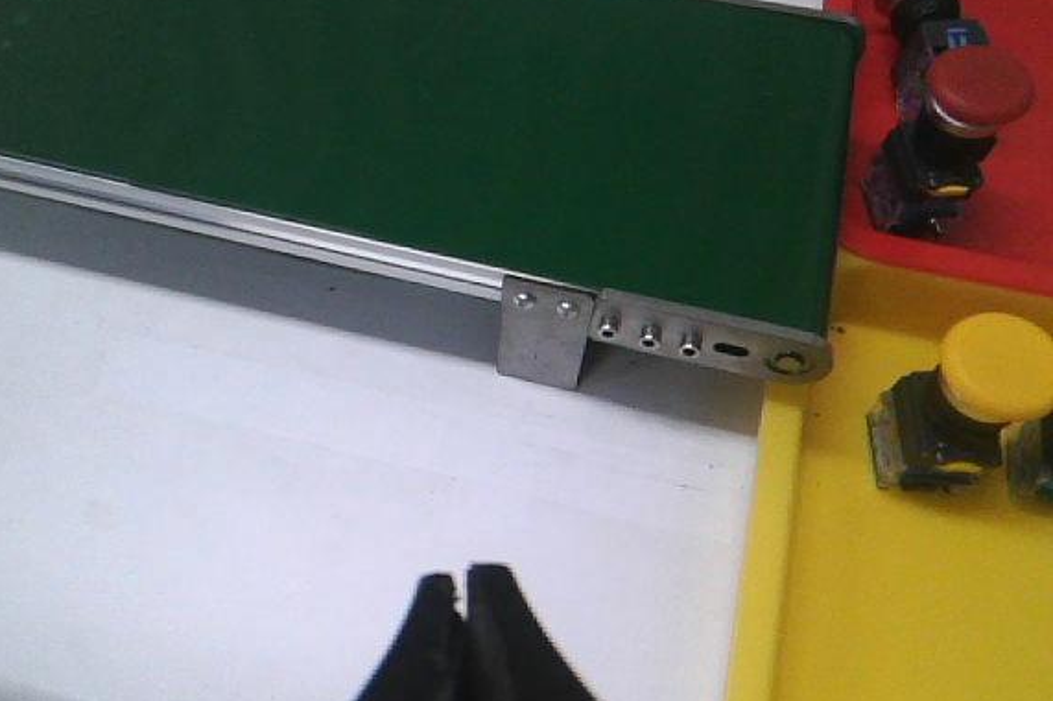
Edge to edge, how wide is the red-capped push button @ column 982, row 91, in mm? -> 37mm.
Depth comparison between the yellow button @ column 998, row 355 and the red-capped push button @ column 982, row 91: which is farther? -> The red-capped push button.
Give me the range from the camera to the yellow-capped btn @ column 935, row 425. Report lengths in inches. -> 12.4in.
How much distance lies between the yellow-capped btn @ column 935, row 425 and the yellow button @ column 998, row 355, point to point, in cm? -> 3.6cm.
